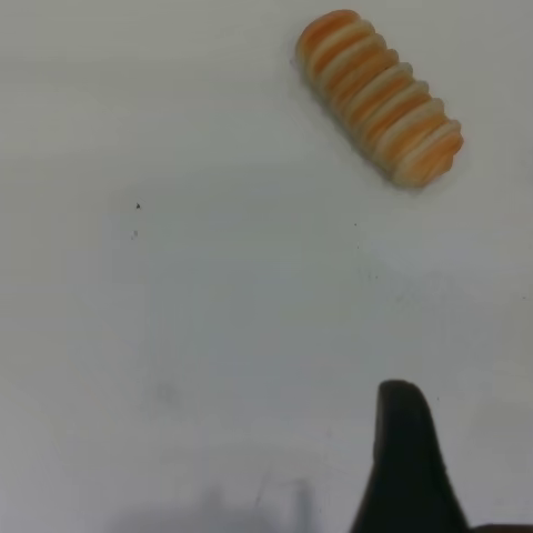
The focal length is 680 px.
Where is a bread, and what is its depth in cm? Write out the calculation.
Pixel: (386, 110)
Edge pixels: (312, 22), (442, 173)
Apparent size = √((442 - 312)² + (173 - 22)²) = 199 px
True size ≈ 14.5 cm
Depth = focal length × true size / apparent size = 680 × 14.5 / 199 = 49.5 cm
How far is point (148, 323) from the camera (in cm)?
45.0
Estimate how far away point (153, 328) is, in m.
0.449
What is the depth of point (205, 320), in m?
0.453
